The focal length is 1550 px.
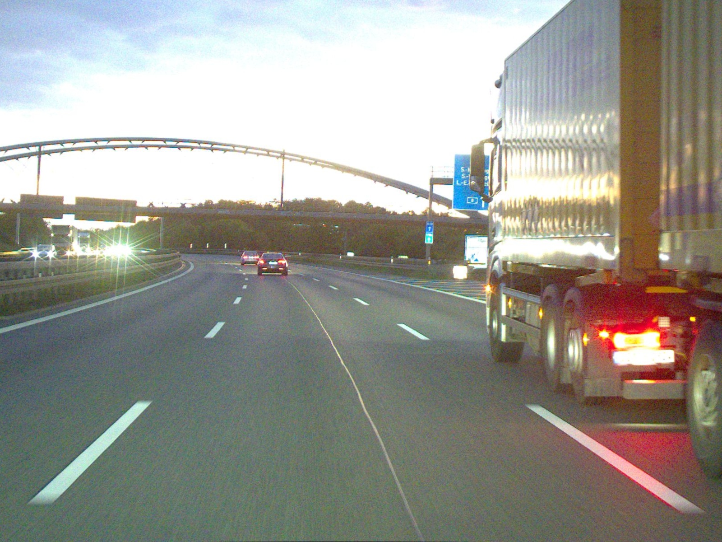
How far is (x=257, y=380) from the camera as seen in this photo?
58.8 ft

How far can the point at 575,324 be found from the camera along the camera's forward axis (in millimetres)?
15986

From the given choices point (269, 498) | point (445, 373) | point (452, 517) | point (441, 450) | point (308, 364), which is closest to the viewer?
point (452, 517)

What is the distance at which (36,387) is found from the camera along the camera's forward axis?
1674 cm

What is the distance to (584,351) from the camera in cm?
1577

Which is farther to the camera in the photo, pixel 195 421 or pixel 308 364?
pixel 308 364

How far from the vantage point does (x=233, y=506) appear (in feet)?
30.1

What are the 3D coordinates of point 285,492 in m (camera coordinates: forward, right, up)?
(9.76, -0.48, -1.39)

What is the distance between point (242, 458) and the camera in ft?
37.0

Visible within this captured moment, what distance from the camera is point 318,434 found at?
12.8 meters

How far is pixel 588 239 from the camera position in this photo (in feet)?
48.9

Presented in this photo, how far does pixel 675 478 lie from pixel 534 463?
43.7 inches

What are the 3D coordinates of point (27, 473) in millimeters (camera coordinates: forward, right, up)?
(10389, -2249, -1357)

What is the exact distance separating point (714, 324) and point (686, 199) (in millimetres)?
1302

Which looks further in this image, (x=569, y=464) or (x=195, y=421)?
(x=195, y=421)

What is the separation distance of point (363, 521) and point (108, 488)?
1.92m

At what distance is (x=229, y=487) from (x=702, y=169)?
442 cm

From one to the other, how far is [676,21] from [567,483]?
371cm

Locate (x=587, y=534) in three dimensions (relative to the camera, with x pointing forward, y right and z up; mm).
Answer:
(8351, 1217, -1409)

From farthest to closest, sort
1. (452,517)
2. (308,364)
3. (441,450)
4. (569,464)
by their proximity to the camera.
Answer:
(308,364), (441,450), (569,464), (452,517)

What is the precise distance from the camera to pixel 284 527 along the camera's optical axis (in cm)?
845

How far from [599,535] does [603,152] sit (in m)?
6.40

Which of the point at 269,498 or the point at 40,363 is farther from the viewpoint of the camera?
the point at 40,363
